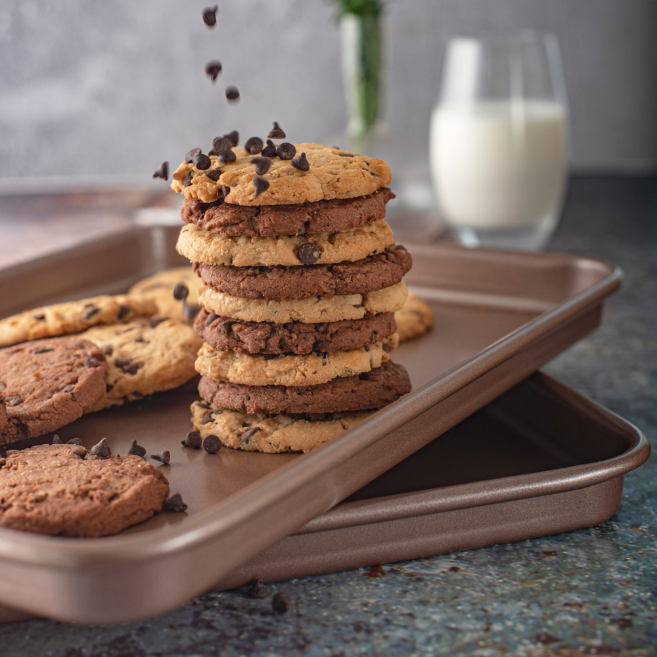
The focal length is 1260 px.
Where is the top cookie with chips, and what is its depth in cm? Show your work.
Location: (283, 177)
Edges: (171, 184), (389, 173)
Size in the image = √((389 − 171)² + (184 − 173)²) = 218 px
Physical size ≈ 7.4 cm
Depth = focal length × physical size ÷ size in the image = 1260 × 7.4 ÷ 218 = 42.8 cm
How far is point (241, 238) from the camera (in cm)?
43.0
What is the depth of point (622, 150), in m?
1.064
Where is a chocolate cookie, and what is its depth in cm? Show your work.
Location: (308, 277)
Edges: (205, 283), (410, 265)
Size in the image = √((410 − 205)² + (283 − 265)²) = 206 px
Physical size ≈ 7.1 cm
Depth = focal length × physical size ÷ size in the image = 1260 × 7.1 ÷ 206 = 43.4 cm
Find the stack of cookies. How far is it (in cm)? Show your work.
Location: (290, 292)
Edges: (276, 126), (303, 449)
Size in the image = √((303 − 276)² + (449 − 126)²) = 324 px
Physical size ≈ 11.3 cm
Depth = focal length × physical size ÷ size in the image = 1260 × 11.3 ÷ 324 = 43.9 cm
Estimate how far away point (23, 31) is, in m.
1.021
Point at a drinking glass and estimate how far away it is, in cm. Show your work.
Location: (500, 139)
Edges: (498, 246), (502, 37)
Size in the image = √((502 − 498)² + (246 − 37)²) = 209 px
Physical size ≈ 12.7 cm
Depth = focal length × physical size ÷ size in the image = 1260 × 12.7 ÷ 209 = 76.6 cm
